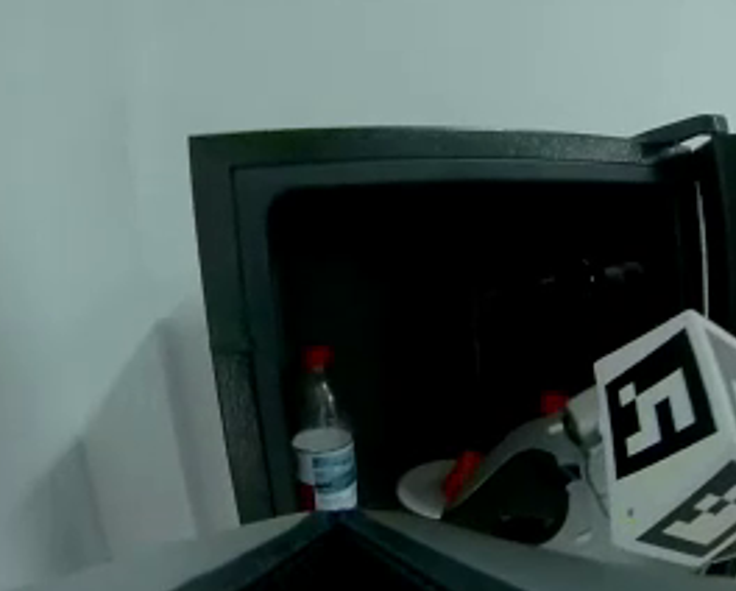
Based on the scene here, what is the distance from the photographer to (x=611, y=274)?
33.6 centimetres

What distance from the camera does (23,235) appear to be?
0.411 metres

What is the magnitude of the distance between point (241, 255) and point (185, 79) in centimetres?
49.4

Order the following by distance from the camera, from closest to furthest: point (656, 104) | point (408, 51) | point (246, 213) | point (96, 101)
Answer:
point (246, 213) → point (96, 101) → point (408, 51) → point (656, 104)

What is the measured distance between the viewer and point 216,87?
55.8 cm

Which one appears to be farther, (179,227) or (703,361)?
(179,227)

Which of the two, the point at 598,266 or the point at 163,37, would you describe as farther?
the point at 163,37

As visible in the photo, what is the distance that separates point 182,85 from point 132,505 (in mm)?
621

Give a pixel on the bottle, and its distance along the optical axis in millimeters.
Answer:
(319, 444), 394 millimeters

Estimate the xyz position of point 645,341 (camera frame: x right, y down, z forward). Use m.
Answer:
(0.129, 0.020, 0.180)

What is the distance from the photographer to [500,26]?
68.9 cm

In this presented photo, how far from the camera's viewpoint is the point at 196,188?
195mm

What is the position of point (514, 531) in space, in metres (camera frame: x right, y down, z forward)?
(0.094, 0.146, 0.239)

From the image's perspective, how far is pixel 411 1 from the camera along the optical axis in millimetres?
644

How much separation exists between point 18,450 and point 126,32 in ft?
1.936

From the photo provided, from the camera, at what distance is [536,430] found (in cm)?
25.1

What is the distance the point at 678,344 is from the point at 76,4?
0.801 metres

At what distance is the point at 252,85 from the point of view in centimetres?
57.4
